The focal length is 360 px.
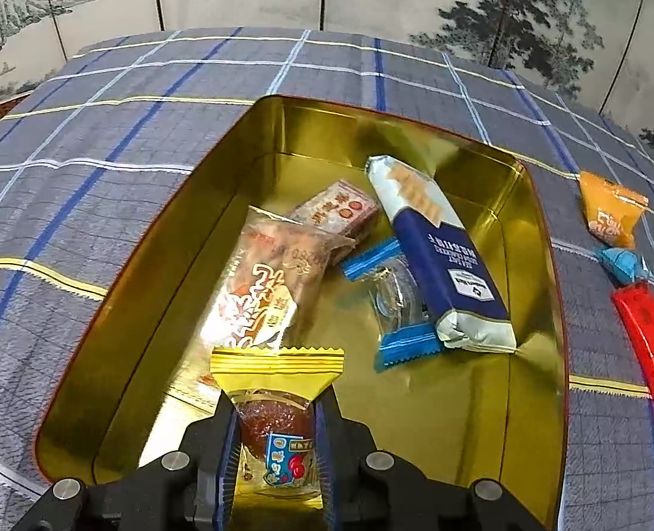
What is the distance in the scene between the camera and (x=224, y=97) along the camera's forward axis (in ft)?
1.02

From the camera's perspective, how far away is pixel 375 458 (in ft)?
0.24

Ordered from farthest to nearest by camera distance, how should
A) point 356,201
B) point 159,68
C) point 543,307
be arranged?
point 159,68
point 356,201
point 543,307

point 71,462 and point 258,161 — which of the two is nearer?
point 71,462

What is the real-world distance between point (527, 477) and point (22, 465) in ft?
0.71

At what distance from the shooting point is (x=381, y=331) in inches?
6.77

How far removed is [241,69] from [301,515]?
0.41 metres

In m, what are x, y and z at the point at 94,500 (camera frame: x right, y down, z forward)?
(-0.050, 0.051, 0.055)

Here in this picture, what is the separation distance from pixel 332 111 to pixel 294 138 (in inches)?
1.35

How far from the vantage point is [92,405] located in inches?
4.33

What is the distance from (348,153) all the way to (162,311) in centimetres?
15.6

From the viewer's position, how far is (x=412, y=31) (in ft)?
2.82

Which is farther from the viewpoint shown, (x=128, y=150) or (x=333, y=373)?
(x=128, y=150)

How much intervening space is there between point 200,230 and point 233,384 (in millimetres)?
106

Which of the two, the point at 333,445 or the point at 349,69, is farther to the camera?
the point at 349,69

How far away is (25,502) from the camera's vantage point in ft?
0.30

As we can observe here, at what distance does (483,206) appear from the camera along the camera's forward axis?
0.24 meters

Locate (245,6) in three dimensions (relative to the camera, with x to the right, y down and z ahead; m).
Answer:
(-0.203, -0.765, 0.844)

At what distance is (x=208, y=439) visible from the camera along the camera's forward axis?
0.08 metres

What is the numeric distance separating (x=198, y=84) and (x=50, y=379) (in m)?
0.31

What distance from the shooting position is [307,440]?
96 millimetres

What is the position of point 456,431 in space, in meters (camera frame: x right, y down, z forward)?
(0.061, 0.074, 0.146)

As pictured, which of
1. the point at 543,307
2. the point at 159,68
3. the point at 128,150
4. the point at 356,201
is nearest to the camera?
the point at 543,307
